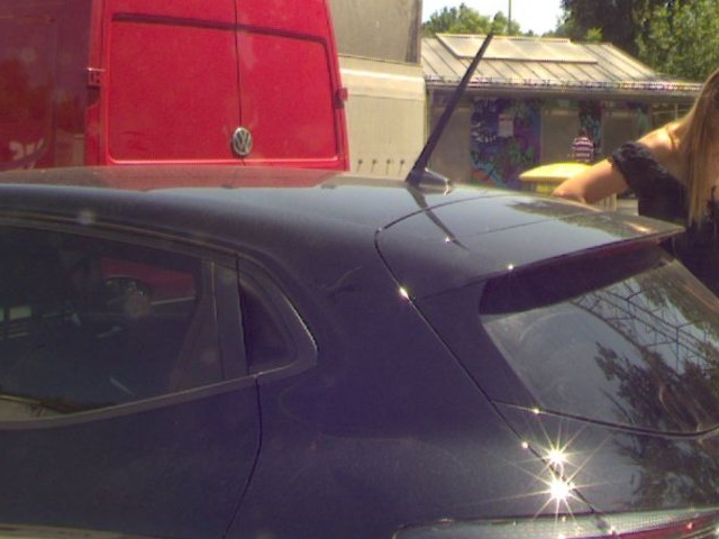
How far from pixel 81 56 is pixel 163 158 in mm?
577

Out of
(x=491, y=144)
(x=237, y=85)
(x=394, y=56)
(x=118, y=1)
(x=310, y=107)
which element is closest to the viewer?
(x=118, y=1)

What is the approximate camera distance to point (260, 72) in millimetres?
5620

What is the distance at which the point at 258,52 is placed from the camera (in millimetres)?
5637

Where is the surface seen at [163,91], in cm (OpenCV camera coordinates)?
(-91, -80, 515)

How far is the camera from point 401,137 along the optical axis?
30.3ft

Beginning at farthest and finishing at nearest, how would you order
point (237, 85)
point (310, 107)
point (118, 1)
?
1. point (310, 107)
2. point (237, 85)
3. point (118, 1)

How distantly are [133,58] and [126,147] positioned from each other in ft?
1.30

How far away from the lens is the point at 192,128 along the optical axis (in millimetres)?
5291

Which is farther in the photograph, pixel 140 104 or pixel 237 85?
pixel 237 85

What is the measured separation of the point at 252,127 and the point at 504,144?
24214mm

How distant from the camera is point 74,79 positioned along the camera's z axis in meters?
4.94

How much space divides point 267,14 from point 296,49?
280 millimetres

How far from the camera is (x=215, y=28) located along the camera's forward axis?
5.38 m

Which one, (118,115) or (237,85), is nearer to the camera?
(118,115)

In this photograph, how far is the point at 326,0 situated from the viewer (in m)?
6.12

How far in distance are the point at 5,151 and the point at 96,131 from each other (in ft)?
1.92

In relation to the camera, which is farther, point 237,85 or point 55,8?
point 237,85

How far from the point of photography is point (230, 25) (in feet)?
17.9

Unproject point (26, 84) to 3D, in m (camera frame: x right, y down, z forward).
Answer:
(-1.55, -0.83, 5.17)

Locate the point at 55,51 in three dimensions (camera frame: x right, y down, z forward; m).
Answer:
(-1.38, -0.96, 5.05)

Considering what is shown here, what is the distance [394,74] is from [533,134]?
2079 centimetres

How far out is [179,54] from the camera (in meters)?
5.25
